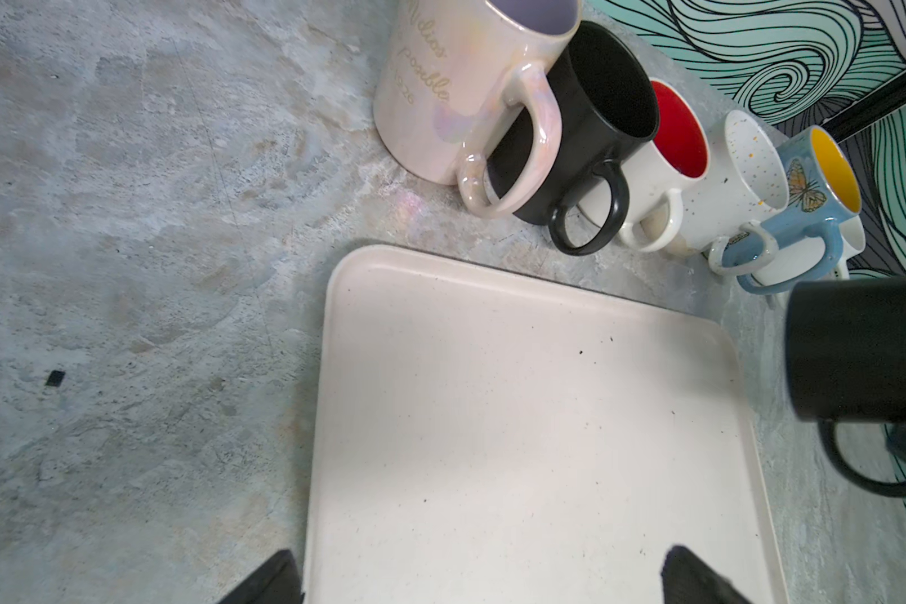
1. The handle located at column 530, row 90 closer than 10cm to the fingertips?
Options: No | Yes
No
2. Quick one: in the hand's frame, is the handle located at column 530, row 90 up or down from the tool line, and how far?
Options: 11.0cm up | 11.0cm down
11.0cm up
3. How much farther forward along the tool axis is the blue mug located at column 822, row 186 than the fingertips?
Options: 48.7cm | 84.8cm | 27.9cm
27.9cm
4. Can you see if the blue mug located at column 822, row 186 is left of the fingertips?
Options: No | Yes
No
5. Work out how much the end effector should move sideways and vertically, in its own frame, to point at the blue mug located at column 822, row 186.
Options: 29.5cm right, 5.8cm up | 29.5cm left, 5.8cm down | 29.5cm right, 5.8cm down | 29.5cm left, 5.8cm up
29.5cm right, 5.8cm up
